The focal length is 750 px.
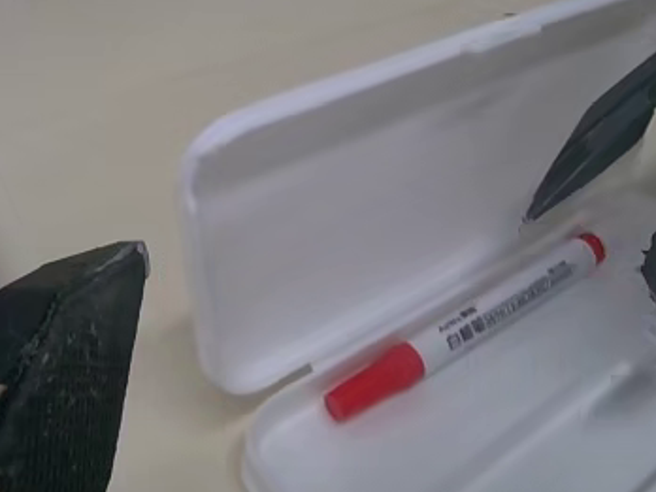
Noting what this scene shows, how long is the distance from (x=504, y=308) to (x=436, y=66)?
0.354ft

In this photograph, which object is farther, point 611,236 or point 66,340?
point 611,236

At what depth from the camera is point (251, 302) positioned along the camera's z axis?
0.203m

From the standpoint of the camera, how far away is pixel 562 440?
0.770 feet

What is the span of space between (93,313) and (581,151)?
0.182 metres

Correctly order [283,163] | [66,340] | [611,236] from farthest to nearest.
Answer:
1. [611,236]
2. [283,163]
3. [66,340]

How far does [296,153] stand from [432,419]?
4.05 inches

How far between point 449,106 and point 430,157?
0.017 meters

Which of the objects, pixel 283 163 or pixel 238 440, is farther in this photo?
pixel 238 440

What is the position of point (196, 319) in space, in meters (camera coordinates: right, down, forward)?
(-0.034, 0.019, 0.198)

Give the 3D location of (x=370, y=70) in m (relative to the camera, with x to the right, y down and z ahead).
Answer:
(0.010, -0.043, 0.181)

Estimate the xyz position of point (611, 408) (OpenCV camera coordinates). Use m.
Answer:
(0.092, 0.053, 0.243)

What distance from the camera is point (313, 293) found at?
220mm

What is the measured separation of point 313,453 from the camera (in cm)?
22.7

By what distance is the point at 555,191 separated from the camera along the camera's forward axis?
23.2 centimetres

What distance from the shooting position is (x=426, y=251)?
0.246 metres

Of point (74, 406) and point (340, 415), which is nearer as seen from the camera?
point (74, 406)

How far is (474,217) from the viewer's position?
25.2 centimetres

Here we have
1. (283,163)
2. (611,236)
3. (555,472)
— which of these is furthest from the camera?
(611,236)

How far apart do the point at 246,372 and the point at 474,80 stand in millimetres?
106

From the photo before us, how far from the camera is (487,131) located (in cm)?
22.7

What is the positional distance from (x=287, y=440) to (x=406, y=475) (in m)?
0.037

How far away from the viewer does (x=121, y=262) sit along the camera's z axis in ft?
0.313
